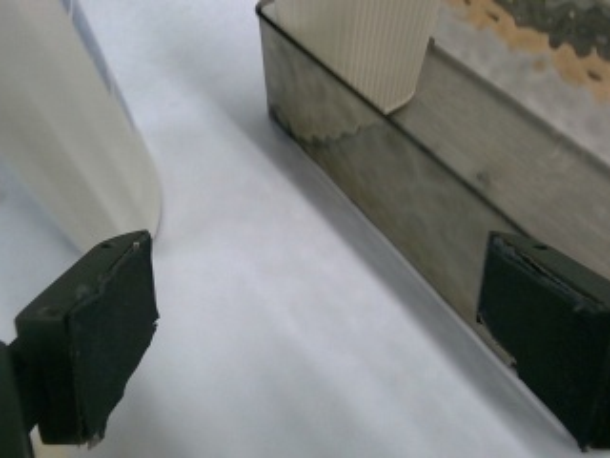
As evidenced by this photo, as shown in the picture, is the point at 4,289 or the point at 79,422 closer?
the point at 79,422

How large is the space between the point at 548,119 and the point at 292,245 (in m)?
0.194

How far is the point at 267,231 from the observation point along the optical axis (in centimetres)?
23.7

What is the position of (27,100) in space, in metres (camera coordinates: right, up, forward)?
(-0.095, 0.044, 0.136)

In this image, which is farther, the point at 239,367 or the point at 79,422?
the point at 239,367

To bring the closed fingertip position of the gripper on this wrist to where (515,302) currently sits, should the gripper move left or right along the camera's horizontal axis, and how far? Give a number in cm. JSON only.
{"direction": "right", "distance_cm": 4.1}

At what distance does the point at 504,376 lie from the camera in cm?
19.7

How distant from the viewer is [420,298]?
8.55 inches

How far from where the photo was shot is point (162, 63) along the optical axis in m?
0.315

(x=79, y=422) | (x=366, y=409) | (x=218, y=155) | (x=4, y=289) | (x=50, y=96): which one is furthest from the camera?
(x=218, y=155)

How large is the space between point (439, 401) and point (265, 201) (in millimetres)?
139

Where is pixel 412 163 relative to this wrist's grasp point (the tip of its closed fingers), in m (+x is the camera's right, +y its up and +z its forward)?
(0.043, 0.034, 0.065)

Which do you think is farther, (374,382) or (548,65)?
(548,65)

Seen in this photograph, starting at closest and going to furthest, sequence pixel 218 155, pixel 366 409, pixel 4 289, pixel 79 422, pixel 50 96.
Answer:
1. pixel 79 422
2. pixel 50 96
3. pixel 366 409
4. pixel 4 289
5. pixel 218 155

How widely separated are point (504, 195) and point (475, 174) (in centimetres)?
2.1

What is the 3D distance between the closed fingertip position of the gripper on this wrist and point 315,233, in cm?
12.4

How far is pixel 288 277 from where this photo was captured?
8.75 inches

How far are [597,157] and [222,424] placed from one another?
0.270m

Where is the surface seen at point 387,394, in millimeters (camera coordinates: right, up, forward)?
(38, -76, 192)

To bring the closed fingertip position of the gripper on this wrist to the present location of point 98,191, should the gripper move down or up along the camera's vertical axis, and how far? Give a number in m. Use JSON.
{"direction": "up", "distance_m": 0.023}

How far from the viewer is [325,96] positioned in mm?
208

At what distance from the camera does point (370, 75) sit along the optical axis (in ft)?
0.807

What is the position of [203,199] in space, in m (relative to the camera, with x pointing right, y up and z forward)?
(-0.062, 0.018, 0.248)

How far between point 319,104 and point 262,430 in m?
0.161

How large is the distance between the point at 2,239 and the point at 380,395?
0.227 m

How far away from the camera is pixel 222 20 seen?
0.347 m

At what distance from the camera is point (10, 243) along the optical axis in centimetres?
23.0
